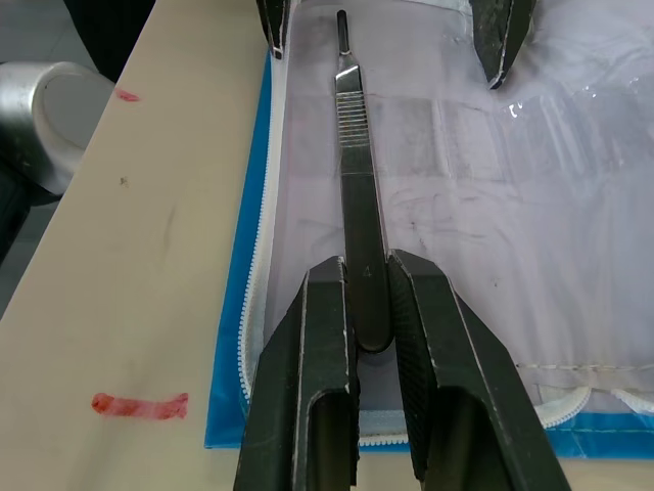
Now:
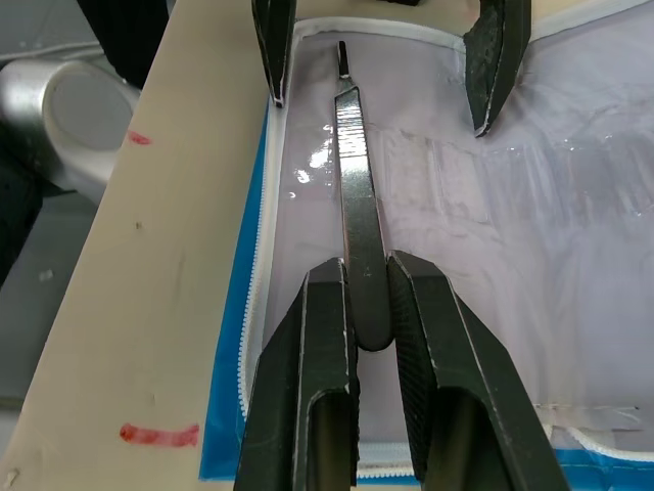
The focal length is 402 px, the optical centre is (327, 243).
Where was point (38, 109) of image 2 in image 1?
[27, 108]
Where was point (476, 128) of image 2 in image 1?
[490, 79]
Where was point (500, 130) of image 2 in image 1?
[514, 86]
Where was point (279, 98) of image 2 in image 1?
[278, 47]
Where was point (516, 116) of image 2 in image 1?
[530, 72]
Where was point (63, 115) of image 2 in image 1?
[55, 112]
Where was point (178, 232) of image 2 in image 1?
[168, 192]
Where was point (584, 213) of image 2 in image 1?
[613, 163]
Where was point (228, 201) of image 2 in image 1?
[223, 160]
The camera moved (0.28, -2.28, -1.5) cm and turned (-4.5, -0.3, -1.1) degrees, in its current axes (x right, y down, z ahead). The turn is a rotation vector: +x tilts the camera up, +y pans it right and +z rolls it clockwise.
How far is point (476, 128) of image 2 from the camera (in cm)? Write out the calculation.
Match in image 1: (490, 79)
Lens distortion: small
With the camera's turn undone = (490, 79) rotated by (4.5, 0.3, 1.1) degrees = (502, 44)
Shift in y = 44 - 128 = -84 px
Pixels from centre = 44 - 243 = -199 px
Depth = (focal length * move down - pixels from centre * move ahead) / shift = (402 * (-2.28) - (-199) * (-1.5)) / (-84) = (-916.56 - 298.5) / (-84) = -1215.06 / (-84) = 14.5 cm
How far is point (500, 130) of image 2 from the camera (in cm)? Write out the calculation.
Match in image 1: (514, 86)
Lens distortion: small
With the camera's turn undone = (514, 86) rotated by (4.5, 0.3, 1.1) degrees = (526, 52)
Shift in y = 52 - 130 = -78 px
Pixels from centre = 52 - 243 = -191 px
Depth = (focal length * move down - pixels from centre * move ahead) / shift = (402 * (-2.28) - (-191) * (-1.5)) / (-78) = (-916.56 - 286.5) / (-78) = -1203.06 / (-78) = 15.4 cm
